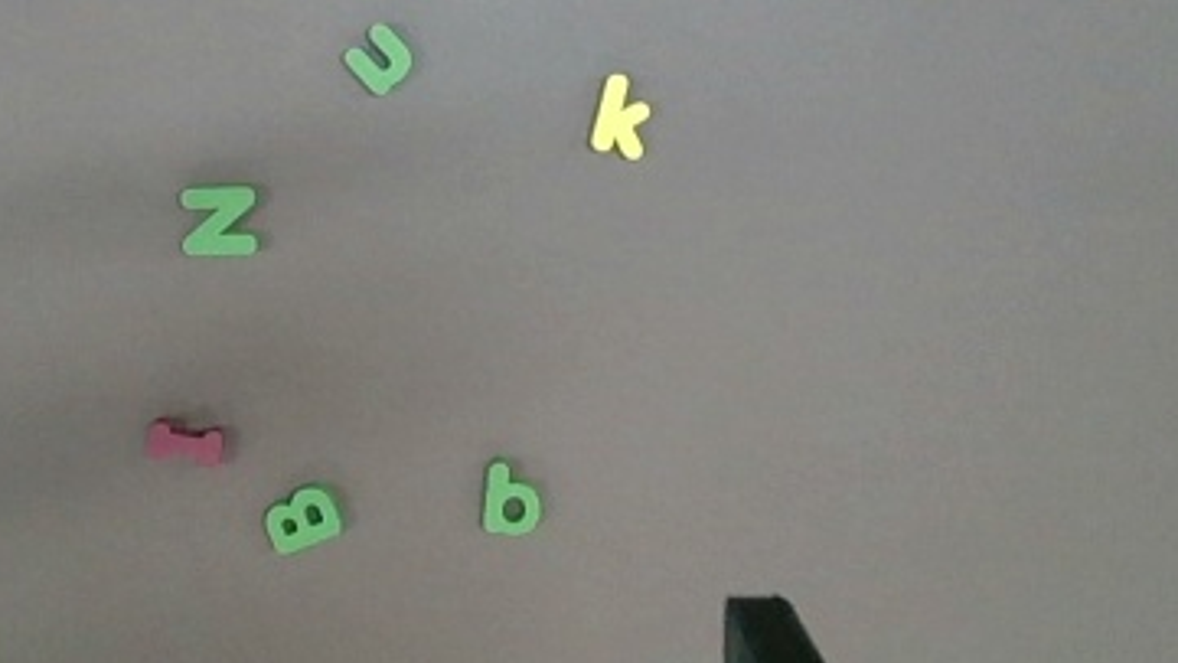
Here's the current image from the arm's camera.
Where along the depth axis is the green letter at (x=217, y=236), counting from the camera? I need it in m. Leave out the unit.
0.542
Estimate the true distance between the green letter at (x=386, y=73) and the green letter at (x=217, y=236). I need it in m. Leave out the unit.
0.101
